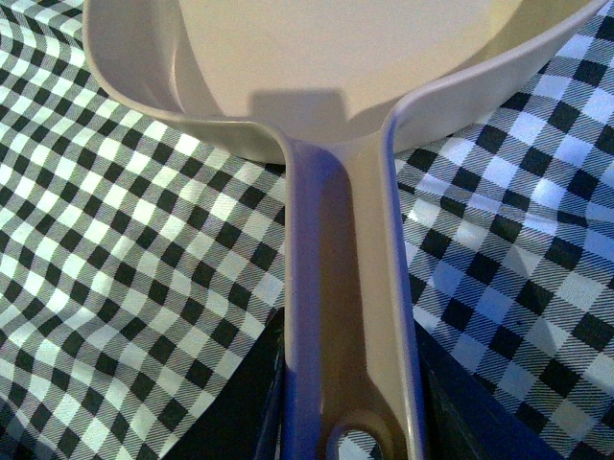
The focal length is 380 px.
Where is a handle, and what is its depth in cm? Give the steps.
Pixel: (352, 373)
Edges: (353, 142), (353, 427)
Size in pixels = 427 - 142 = 285 px
Actual size: about 7.1 cm
Distance from the camera = focal length * actual size / size in pixels = 380 * 7.1 / 285 = 9.5 cm
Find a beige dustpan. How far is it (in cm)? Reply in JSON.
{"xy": [320, 86], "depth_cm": 17.6}
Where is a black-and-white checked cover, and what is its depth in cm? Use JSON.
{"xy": [141, 234], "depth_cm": 19.1}
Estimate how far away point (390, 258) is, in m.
0.083
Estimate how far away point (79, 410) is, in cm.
17.8
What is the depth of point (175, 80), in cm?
18.9
